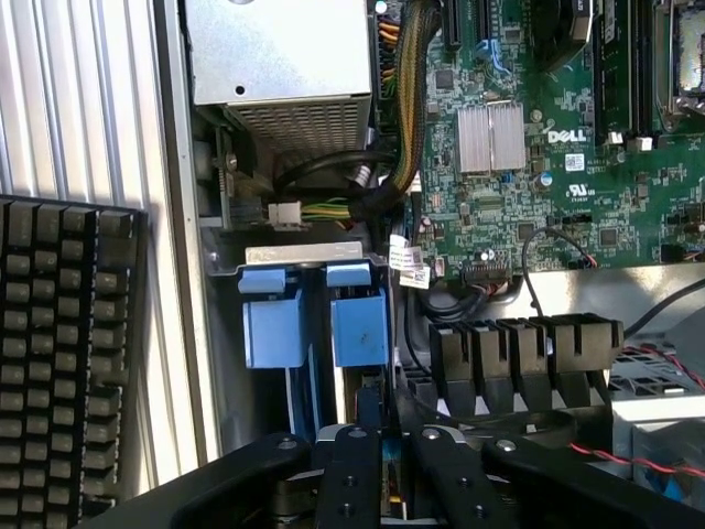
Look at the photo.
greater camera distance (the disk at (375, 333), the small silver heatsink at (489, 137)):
the small silver heatsink
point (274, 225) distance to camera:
0.223 m
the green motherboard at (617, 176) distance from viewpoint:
0.300 m
